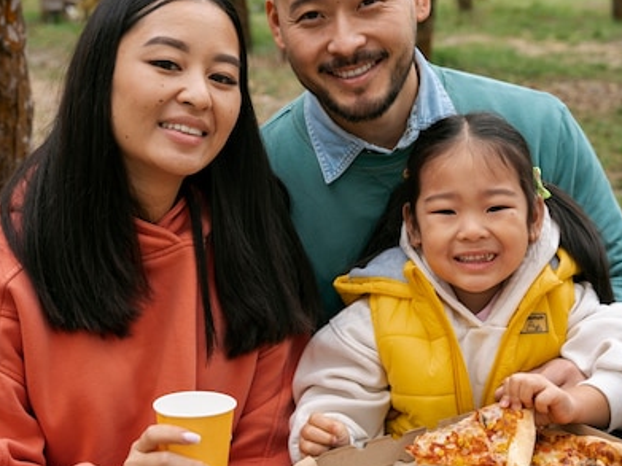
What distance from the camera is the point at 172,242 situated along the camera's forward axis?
2501 mm

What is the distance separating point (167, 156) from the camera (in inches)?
92.9

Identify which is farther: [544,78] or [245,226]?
[544,78]

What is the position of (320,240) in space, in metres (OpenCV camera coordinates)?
(0.03, 0.02, 3.12)

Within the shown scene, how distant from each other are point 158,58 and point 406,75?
899 mm

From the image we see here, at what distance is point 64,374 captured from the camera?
2330mm

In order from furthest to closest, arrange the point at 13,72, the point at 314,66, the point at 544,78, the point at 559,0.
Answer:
1. the point at 559,0
2. the point at 544,78
3. the point at 13,72
4. the point at 314,66

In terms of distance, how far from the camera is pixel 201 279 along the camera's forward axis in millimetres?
2520

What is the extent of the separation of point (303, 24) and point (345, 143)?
0.37m

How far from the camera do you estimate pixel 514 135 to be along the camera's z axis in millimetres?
2711

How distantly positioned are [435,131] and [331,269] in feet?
1.84

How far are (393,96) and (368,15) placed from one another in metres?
0.23

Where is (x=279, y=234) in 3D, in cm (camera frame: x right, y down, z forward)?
(-8, 0, 266)

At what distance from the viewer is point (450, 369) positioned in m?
2.51

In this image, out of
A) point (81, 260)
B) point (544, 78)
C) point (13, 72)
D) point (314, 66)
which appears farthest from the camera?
point (544, 78)

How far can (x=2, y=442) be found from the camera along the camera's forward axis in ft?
7.28

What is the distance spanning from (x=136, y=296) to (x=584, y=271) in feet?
3.53

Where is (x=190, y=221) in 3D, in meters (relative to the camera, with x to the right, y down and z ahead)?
(-0.28, -0.03, 2.56)

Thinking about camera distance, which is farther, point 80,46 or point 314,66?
point 314,66

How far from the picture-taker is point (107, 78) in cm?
239

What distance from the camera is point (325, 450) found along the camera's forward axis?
7.77ft

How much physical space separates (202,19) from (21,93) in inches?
81.5

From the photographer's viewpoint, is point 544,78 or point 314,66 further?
point 544,78
